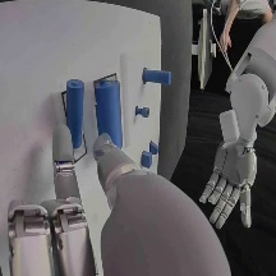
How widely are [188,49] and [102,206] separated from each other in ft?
1.91

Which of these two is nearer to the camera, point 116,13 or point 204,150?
point 116,13

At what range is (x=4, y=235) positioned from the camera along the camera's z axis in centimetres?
9.8

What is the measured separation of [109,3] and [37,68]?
12.5 cm

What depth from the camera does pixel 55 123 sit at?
0.14 m

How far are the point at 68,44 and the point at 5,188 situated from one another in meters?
0.12

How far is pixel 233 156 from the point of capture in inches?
14.83

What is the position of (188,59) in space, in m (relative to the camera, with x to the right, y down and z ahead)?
(0.197, -0.243, 0.646)

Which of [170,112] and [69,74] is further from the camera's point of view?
[170,112]

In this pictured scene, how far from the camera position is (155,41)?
1.057 feet

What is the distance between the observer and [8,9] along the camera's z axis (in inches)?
3.55

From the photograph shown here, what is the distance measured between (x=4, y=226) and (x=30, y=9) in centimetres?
14.2

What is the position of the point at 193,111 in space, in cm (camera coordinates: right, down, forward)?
(68.5, -27.0, 211.6)

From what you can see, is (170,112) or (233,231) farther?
(233,231)

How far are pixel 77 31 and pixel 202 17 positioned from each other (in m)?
1.86

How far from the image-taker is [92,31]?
0.17m

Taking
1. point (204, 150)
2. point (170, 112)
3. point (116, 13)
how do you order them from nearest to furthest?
point (116, 13), point (170, 112), point (204, 150)

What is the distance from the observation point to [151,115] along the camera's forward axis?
0.34 metres

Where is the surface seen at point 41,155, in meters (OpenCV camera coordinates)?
(-0.082, 0.010, 0.131)

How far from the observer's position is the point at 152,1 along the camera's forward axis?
310 mm

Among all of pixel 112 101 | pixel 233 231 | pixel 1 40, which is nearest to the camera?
pixel 1 40

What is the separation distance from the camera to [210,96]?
2.54 m

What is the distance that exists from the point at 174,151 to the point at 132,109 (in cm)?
40.5
